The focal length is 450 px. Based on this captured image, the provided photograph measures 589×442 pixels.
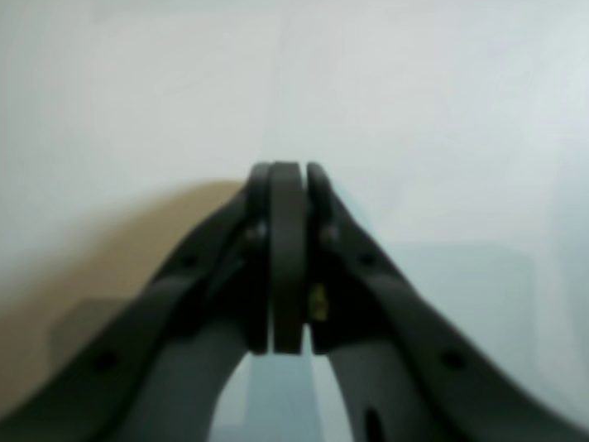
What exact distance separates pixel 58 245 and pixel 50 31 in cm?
7.0

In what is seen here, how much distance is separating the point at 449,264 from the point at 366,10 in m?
0.084

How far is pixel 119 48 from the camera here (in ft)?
0.469

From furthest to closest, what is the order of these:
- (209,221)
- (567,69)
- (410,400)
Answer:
(567,69)
(209,221)
(410,400)

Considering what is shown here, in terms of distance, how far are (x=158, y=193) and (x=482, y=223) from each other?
0.345 ft

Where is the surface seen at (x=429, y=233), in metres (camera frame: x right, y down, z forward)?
(0.043, 0.004, 0.146)

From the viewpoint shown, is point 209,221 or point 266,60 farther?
point 266,60

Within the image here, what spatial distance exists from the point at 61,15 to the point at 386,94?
0.108 m

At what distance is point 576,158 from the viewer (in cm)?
14.0

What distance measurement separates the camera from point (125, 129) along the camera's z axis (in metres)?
0.146

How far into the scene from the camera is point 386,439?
0.074 m

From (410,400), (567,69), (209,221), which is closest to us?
(410,400)

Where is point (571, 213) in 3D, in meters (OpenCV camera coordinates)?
(0.086, -0.002, 0.142)

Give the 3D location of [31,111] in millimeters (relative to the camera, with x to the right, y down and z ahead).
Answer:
(-88, -37, 147)

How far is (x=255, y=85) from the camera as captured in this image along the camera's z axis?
0.143m

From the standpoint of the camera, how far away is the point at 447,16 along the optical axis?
0.137m

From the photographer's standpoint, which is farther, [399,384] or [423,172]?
[423,172]

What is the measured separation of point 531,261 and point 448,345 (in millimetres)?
94

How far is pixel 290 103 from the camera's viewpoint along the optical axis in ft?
0.468

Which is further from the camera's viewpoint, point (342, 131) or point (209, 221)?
point (342, 131)

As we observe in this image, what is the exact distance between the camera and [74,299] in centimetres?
15.1

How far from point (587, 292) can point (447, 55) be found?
0.087 m

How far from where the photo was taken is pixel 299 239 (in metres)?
0.100
